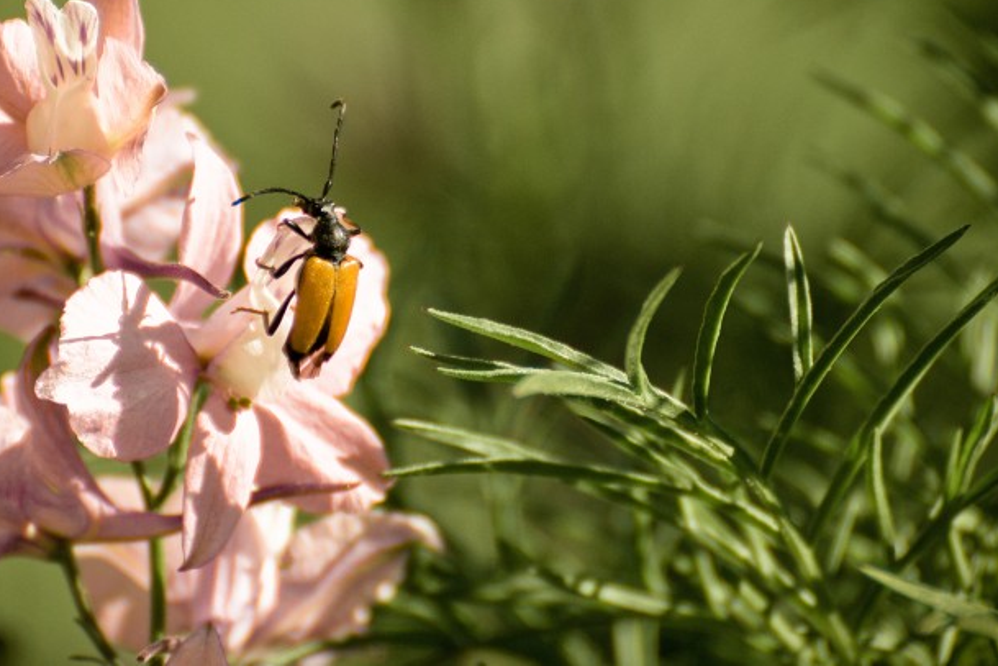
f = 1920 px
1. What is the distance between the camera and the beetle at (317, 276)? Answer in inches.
6.5 in
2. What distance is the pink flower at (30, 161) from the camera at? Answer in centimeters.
15.4 cm
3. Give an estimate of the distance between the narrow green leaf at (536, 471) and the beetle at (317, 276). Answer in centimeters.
3.1 cm
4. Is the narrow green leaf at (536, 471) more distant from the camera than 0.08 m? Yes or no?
Yes
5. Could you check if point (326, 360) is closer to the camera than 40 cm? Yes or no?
Yes
